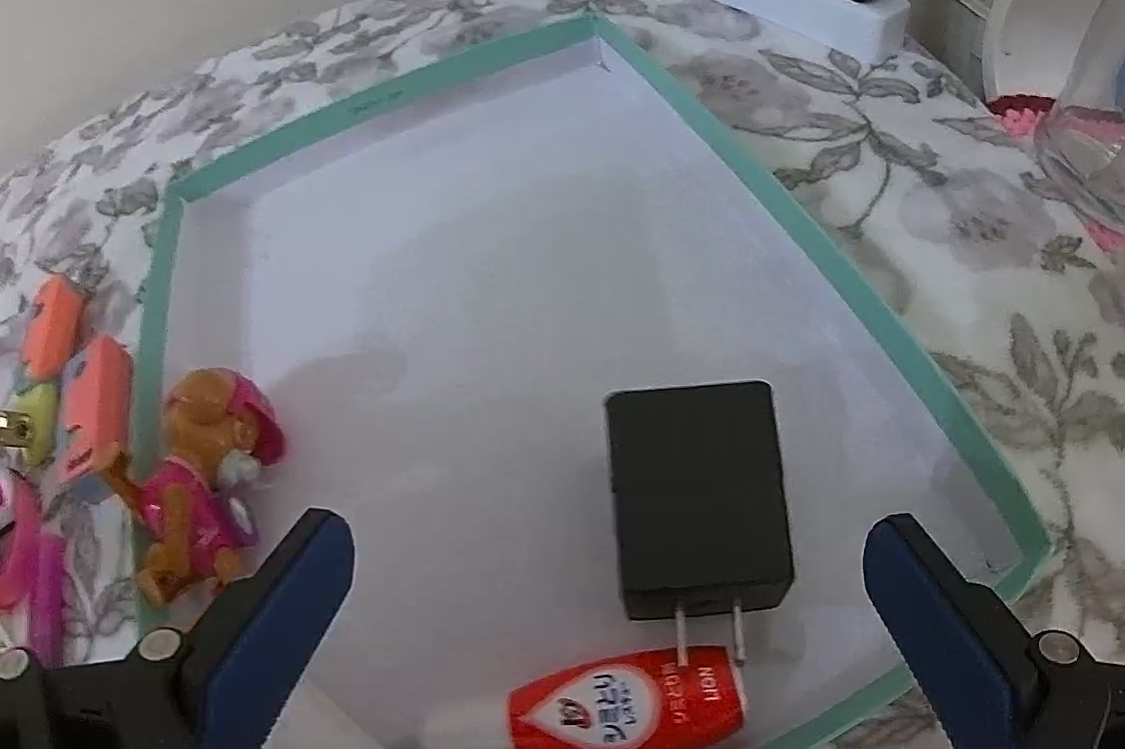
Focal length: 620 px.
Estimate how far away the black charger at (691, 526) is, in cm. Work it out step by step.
Actual span ≈ 3.8 cm
Opposite edges: (616, 533), (787, 518)
Apparent span = √((787 − 616)² + (533 − 518)²) = 172 px
Distance from the camera = focal length × actual span ÷ apparent span = 620 × 3.8 ÷ 172 = 13.7 cm
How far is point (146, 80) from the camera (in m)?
0.416
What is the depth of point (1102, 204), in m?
0.218
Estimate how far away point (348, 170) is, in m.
0.269
